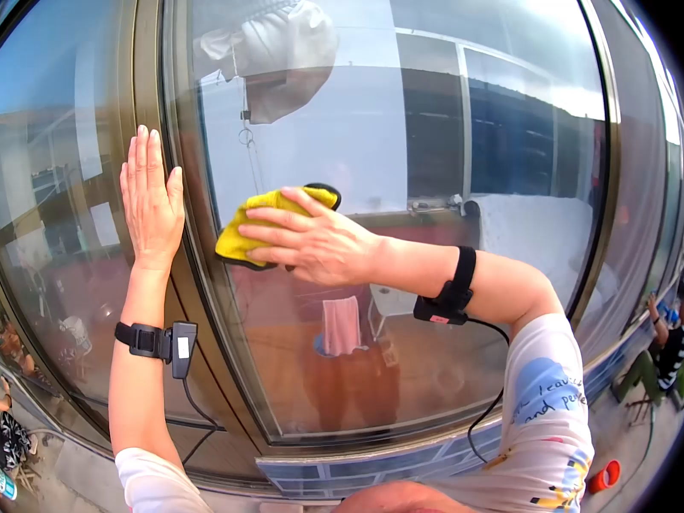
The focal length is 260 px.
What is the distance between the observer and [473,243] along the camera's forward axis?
5.335ft

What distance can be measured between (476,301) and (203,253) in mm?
359

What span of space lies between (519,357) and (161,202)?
1.342 ft

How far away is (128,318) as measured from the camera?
0.209m

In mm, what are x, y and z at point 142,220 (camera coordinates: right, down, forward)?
(-215, -41, 224)

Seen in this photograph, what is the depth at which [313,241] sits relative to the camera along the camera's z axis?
0.296m

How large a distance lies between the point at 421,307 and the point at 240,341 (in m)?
0.311

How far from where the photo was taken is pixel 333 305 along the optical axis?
1281mm

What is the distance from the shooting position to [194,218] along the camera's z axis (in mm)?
313

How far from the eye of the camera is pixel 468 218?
1.620 metres

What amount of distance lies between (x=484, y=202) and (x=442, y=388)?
122.1 centimetres

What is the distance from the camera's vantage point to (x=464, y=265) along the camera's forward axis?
267 millimetres

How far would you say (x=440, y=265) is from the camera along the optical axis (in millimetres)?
272

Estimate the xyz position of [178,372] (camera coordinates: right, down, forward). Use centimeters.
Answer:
(-18.3, 13.4, 23.8)

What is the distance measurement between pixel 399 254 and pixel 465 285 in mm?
81

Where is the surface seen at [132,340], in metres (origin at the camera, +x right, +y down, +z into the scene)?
(-0.214, 0.088, 0.199)

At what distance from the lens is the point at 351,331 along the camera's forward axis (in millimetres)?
1371

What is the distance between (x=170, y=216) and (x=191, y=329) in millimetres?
131
